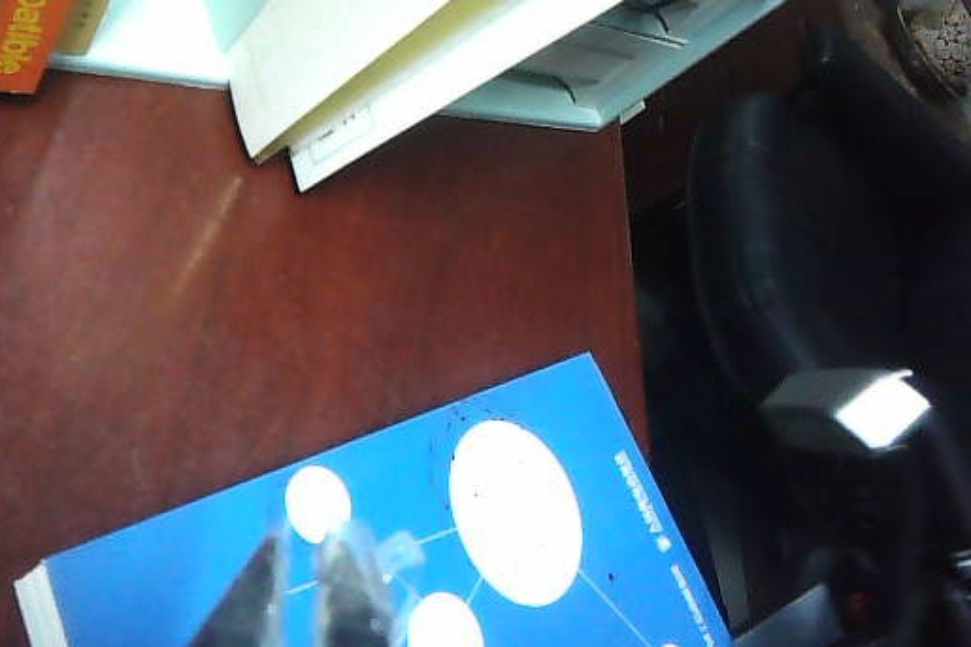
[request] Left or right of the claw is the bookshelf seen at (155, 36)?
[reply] left
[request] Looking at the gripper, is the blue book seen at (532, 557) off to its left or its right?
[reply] right
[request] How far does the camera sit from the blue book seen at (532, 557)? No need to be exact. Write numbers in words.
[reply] thirty centimetres
